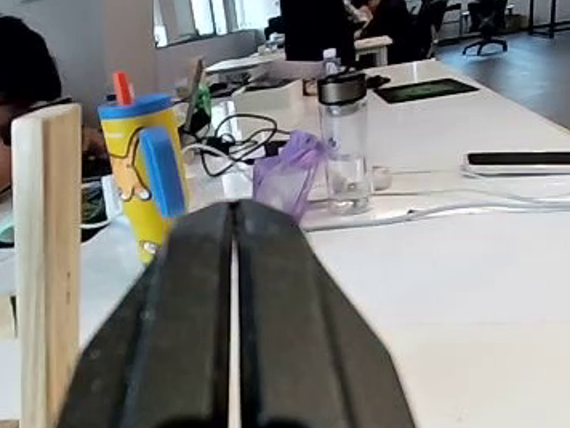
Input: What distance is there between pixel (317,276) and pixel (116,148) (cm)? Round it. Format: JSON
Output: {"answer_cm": 50}
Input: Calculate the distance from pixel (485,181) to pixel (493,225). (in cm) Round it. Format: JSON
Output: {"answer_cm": 14}
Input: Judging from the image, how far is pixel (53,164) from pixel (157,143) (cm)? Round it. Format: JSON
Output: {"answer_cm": 32}
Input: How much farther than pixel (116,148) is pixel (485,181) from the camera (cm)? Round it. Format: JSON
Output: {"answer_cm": 20}
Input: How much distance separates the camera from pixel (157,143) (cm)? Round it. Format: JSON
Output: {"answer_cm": 49}
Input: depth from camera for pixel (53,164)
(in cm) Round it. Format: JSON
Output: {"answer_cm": 17}
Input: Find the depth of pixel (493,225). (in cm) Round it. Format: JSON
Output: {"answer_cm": 60}
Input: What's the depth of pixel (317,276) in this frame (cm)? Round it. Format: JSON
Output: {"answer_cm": 7}
